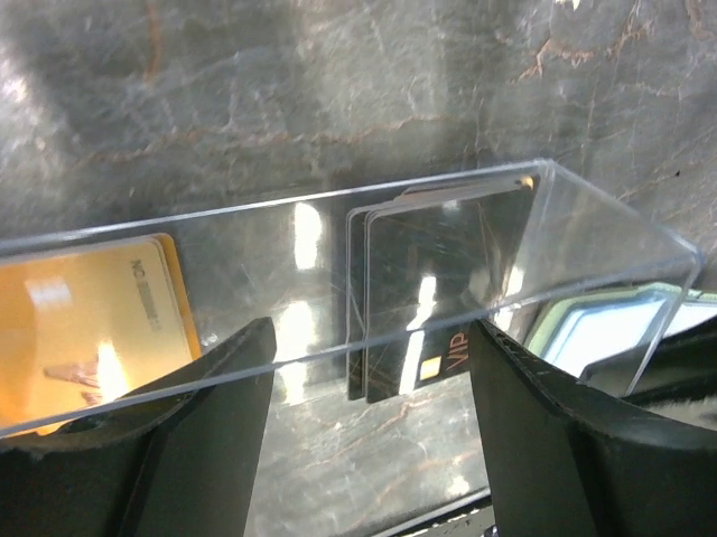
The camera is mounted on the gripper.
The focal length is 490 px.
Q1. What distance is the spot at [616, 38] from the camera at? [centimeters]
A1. 15.0 cm

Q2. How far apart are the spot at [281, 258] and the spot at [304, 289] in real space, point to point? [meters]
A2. 0.016 m

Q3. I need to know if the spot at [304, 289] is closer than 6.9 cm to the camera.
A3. no

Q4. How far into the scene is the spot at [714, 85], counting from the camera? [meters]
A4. 0.179 m

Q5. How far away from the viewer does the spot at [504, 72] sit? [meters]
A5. 0.143 m

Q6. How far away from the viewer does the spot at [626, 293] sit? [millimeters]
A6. 236 mm

